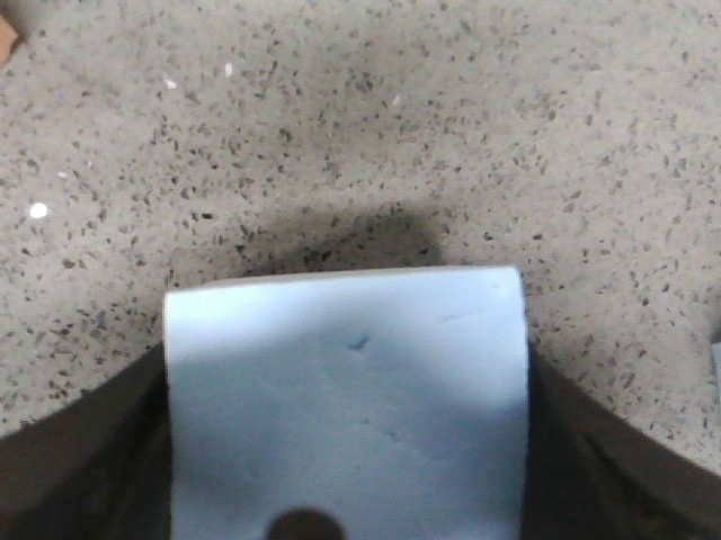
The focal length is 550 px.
**Question:** The point at x=614, y=374 is less than 0.08 m from camera, true?
**Answer:** No

**Question:** Find the distance between the point at x=210, y=47 and the point at x=282, y=383.
**Answer:** 0.100 m

**Question:** Based on this photo, what's the distance between the point at x=537, y=69 and the point at x=653, y=280?
**Answer:** 0.067 m

**Question:** Estimate how far the point at x=614, y=374 lies from the point at x=626, y=42 in the physical scene.
**Answer:** 0.092 m

**Question:** Camera distance of the point at x=537, y=69?
**Answer:** 0.153 m

**Question:** Depth comparison between the point at x=282, y=383 and the point at x=210, y=47: which is farther?
**Answer:** The point at x=210, y=47

